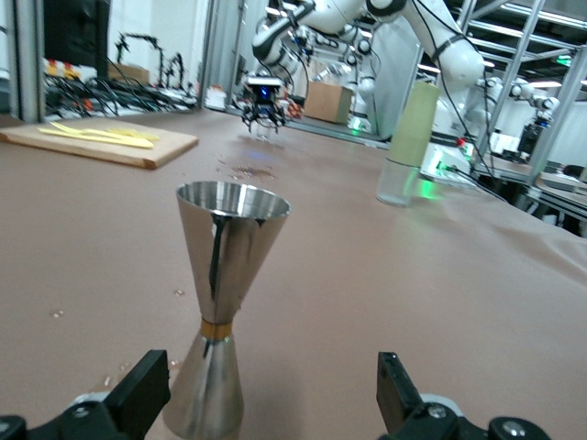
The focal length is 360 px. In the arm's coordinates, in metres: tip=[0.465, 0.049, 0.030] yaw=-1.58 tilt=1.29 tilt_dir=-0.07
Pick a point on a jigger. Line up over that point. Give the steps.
Jigger: at (217, 307)
Spot straight below the gripper: (259, 428)
Offset right in the picture ~ -0.028 m
Offset up in the picture ~ -0.001 m
Picture right, in the arm's axes = (cos(yaw), sin(yaw)) = (cos(-1.58), sin(-1.58)) = (-0.009, -1.000)
Picture up, in the arm's axes = (-sin(yaw), cos(yaw)) = (1.000, -0.009)
Move = offset right * picture right + offset up * picture up = -0.028 * (-0.009, -1.000) + (-0.001) * (1.000, -0.009) = (-0.001, 0.028) m
New position = tip + move = (0.465, 0.049) + (-0.001, 0.028) = (0.464, 0.077) m
Distance to move = sqrt((-0.001)**2 + 0.028**2) = 0.028 m
Already lined up (within 0.02 m)? 0.028 >= 0.02, so no
